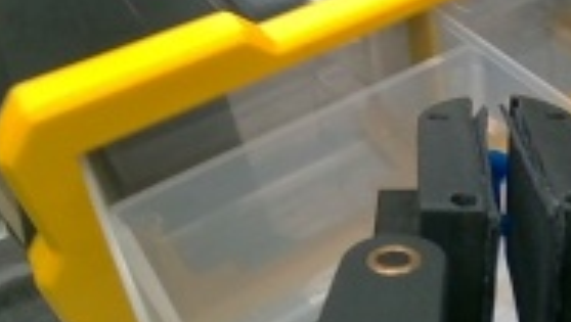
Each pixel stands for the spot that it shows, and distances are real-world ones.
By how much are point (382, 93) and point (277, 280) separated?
65 millimetres

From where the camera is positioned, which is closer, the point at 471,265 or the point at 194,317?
the point at 471,265

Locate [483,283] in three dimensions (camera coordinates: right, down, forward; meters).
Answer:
(0.024, 0.015, 0.079)

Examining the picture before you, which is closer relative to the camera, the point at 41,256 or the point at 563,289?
the point at 563,289

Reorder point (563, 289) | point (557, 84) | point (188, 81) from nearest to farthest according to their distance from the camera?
point (563, 289)
point (188, 81)
point (557, 84)

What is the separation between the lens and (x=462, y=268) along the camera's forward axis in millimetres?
79

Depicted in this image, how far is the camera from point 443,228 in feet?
0.26

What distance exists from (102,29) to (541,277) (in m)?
0.16

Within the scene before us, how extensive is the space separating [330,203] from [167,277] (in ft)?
0.16

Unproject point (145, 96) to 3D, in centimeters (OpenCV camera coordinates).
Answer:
(-3.6, -1.8, 18.9)

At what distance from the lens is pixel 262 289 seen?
0.21 metres

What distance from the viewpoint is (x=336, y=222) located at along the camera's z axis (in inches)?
8.15

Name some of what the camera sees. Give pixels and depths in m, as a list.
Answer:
- open top drawer [277,164]: 0.191 m

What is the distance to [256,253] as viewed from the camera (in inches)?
7.91

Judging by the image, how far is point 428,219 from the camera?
79mm

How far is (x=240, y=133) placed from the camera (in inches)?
8.45

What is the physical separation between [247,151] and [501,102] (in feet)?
0.26

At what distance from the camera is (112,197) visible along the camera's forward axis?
200 mm
